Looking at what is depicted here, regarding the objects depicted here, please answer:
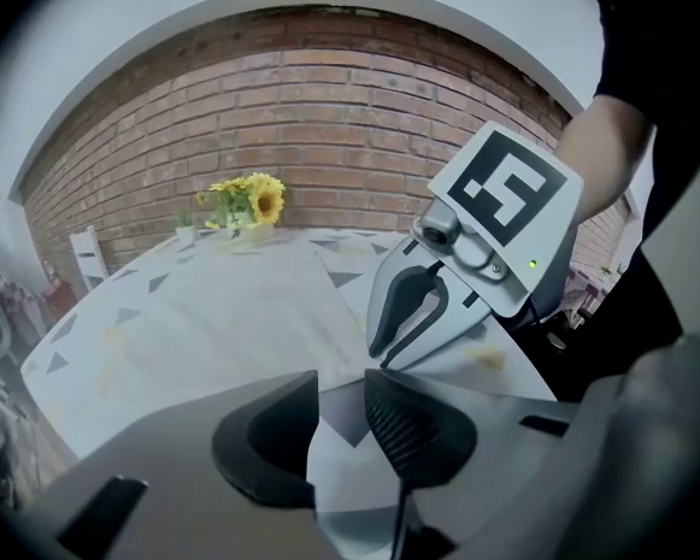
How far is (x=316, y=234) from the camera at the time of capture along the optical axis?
50.0cm

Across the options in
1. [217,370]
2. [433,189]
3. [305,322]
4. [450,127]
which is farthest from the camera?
[450,127]

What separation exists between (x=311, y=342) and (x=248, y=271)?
201 mm

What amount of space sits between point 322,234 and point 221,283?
31.0 cm

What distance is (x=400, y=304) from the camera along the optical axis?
0.16 metres

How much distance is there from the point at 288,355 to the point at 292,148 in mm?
513

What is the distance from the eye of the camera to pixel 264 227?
0.44 metres

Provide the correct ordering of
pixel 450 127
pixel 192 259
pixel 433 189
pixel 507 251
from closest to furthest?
pixel 507 251, pixel 433 189, pixel 192 259, pixel 450 127

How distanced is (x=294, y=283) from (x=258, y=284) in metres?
0.06

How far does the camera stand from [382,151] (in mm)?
443

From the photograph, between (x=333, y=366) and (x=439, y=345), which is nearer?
(x=439, y=345)

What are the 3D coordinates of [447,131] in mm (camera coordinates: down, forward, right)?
(-440, 416, 292)

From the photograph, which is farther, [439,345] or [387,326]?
[387,326]

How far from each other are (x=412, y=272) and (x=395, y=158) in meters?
0.47

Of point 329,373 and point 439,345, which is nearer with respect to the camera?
point 439,345

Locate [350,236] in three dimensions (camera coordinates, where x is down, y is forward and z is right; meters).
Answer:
(-0.121, 0.497, 0.000)

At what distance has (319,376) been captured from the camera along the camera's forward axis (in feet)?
0.49

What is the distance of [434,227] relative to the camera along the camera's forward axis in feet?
0.36

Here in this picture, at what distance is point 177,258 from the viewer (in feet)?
1.08

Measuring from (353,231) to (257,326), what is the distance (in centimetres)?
42.0

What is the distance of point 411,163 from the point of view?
1.522ft

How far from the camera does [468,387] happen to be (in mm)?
143

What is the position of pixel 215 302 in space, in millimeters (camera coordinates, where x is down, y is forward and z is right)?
(32, 218, -190)
